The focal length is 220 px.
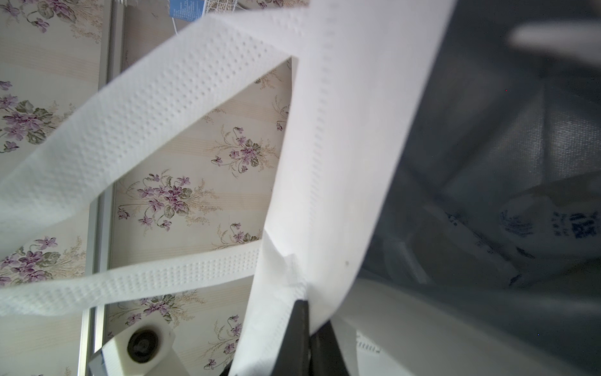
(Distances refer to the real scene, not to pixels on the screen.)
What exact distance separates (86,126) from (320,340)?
0.346ft

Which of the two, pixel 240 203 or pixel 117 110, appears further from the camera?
pixel 240 203

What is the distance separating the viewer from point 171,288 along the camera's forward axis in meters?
0.116

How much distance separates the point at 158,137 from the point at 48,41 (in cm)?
55.6

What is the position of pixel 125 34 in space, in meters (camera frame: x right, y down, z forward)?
(-0.366, -0.299, 0.459)

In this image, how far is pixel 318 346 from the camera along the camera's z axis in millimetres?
69

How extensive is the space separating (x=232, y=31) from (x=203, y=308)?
56.2cm

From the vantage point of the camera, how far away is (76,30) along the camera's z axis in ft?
1.376

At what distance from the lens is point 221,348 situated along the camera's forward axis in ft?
1.689

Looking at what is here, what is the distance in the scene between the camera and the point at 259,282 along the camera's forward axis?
116 mm

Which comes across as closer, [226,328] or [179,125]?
[179,125]

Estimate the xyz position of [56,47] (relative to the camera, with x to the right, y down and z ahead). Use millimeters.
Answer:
(-446, -239, 404)

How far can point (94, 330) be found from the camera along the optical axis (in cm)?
38.4

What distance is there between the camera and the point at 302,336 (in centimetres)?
7.3

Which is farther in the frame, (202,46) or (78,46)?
(78,46)

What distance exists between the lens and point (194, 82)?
0.264ft

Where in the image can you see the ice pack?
(545, 226)

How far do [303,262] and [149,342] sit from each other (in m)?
0.143
